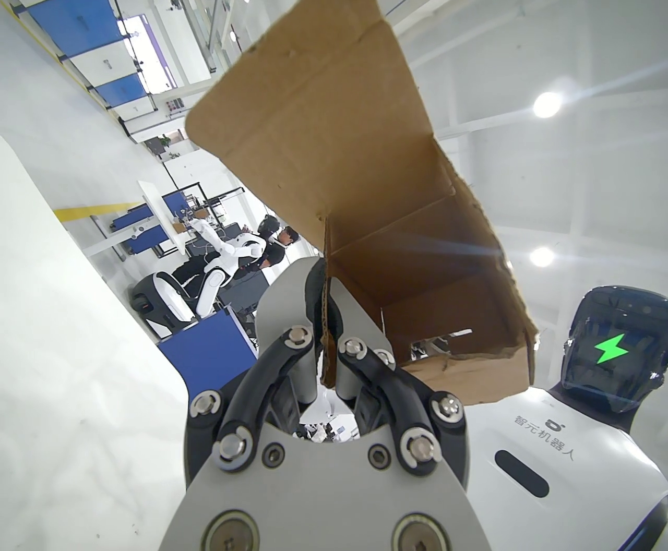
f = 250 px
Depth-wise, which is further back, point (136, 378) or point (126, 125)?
Point (126, 125).
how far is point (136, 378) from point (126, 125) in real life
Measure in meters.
About 7.21 meters.
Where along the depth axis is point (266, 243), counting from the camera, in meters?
About 2.62 meters.
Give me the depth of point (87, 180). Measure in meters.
About 2.41 meters.
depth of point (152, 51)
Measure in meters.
About 4.79 meters.
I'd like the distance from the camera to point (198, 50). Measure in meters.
About 5.31 meters.
